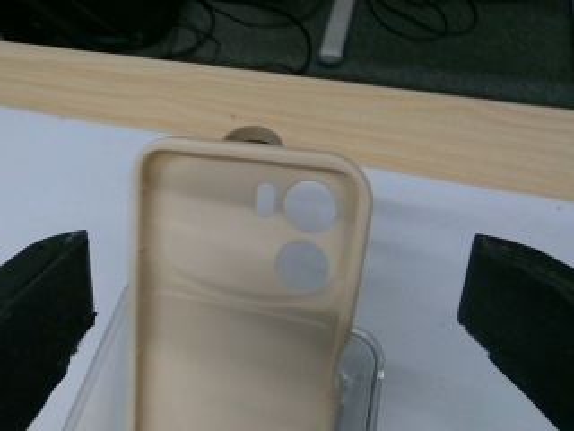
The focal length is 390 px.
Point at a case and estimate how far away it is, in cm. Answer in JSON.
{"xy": [243, 297], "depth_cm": 14.5}
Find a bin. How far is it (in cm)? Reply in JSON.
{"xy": [365, 370], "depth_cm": 19.6}
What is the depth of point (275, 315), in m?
0.144
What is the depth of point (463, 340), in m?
0.196
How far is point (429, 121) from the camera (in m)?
0.260
